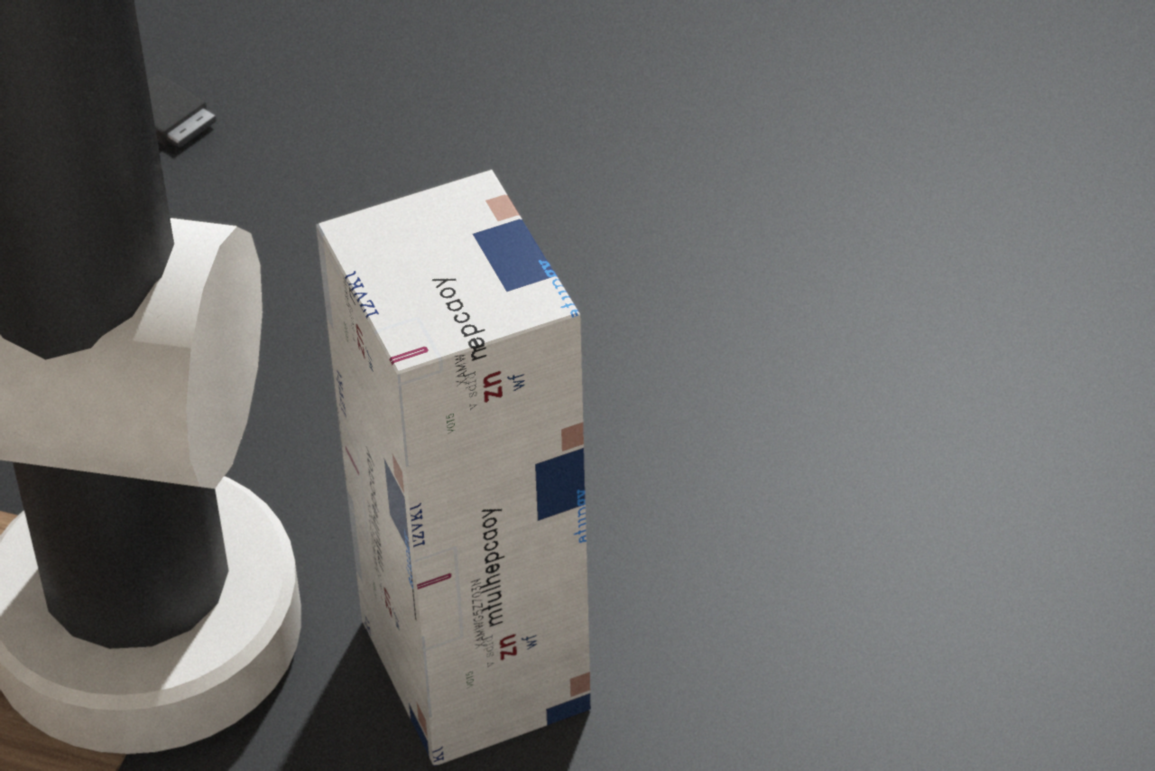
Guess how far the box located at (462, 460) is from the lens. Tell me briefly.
100.0 cm or so.
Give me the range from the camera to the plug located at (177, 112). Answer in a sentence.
I'd say 135.1 cm.
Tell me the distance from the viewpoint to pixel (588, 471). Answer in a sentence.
I'd estimate 121.3 cm.
